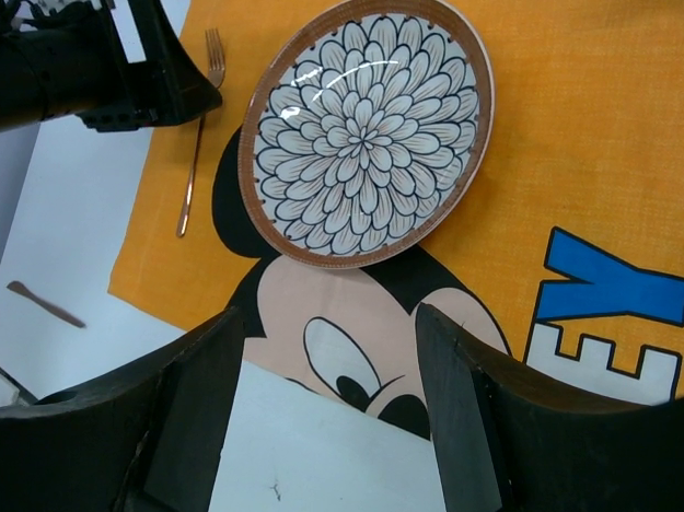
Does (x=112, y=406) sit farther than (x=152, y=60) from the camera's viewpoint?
No

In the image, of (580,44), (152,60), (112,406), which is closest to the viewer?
(112,406)

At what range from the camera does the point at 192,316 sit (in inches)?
15.96

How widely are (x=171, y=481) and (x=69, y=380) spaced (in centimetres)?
50.0

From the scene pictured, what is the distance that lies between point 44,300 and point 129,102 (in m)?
0.353

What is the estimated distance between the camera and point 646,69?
0.246 meters

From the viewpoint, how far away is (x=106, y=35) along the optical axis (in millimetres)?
309

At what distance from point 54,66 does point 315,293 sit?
237 millimetres

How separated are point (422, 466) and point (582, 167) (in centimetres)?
21.0

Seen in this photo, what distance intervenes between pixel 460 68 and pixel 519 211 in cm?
10.3

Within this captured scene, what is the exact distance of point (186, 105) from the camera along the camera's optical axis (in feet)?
1.203

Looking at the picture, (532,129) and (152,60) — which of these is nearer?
(532,129)

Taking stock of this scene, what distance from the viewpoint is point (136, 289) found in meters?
0.454

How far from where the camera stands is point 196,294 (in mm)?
407

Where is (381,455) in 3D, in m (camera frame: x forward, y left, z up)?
(0.291, -0.027, -0.136)

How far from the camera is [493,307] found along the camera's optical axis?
0.881ft

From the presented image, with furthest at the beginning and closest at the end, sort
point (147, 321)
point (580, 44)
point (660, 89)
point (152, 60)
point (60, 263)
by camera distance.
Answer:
point (60, 263) > point (147, 321) > point (152, 60) > point (580, 44) > point (660, 89)

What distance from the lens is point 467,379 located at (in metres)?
0.088

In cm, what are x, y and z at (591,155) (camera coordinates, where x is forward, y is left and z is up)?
(25.1, -14.7, 5.9)

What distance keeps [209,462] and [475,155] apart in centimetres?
21.8

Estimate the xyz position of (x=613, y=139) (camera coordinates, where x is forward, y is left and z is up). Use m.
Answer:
(0.247, -0.157, 0.068)

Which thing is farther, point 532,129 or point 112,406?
point 532,129

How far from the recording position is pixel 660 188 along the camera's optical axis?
0.232 meters
